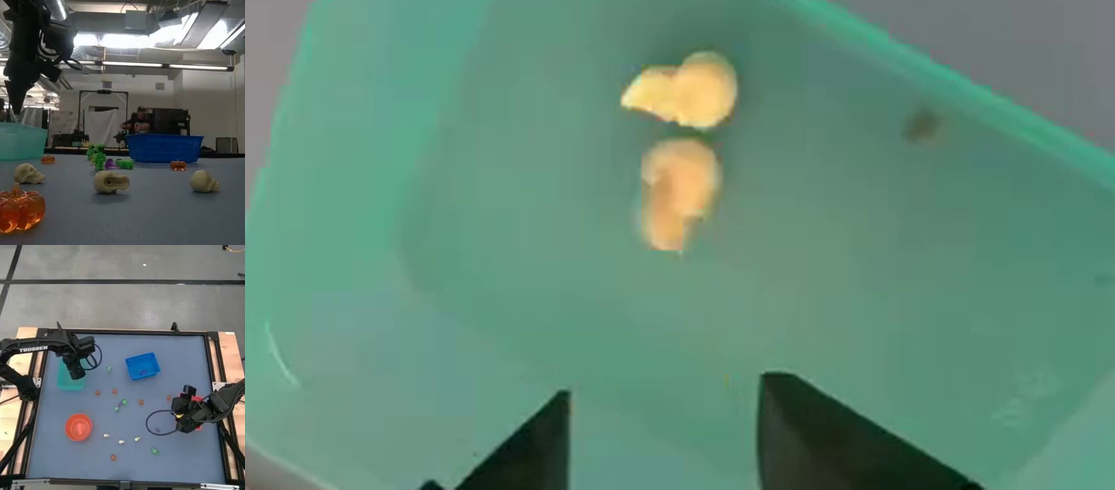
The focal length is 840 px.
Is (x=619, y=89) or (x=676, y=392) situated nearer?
(x=619, y=89)

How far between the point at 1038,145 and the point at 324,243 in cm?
17.5

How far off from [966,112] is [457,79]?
11.5 centimetres

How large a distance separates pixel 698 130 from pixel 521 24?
4.8cm

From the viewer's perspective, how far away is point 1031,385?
8.11 inches

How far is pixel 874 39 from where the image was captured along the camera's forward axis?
18.4 cm

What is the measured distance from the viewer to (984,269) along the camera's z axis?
198 millimetres

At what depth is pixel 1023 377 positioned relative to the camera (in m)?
0.205

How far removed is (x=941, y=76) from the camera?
0.607 feet

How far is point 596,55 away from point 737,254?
5.7cm

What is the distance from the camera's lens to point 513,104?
197 mm

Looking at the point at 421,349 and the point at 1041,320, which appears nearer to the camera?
the point at 1041,320

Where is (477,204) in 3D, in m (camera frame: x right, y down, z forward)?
(-0.052, -0.010, 0.207)

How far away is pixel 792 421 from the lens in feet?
0.298

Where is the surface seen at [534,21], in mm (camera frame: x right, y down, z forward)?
(-34, -51, 190)

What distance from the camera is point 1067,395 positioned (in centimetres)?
20.6

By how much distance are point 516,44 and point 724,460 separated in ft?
0.390

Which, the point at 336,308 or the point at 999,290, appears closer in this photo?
the point at 999,290

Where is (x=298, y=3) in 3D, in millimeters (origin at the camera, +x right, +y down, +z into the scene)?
(-94, -59, 195)

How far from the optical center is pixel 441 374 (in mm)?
225

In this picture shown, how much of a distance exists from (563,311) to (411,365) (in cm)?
4.9
